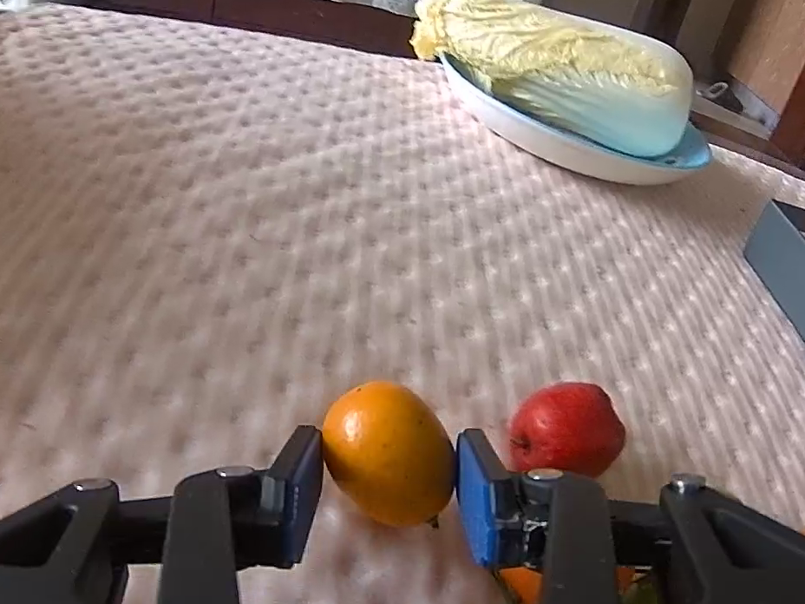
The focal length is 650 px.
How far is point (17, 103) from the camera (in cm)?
30.2
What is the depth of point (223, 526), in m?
0.087
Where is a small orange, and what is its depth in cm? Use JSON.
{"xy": [389, 455], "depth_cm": 14.4}
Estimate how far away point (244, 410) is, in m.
0.192
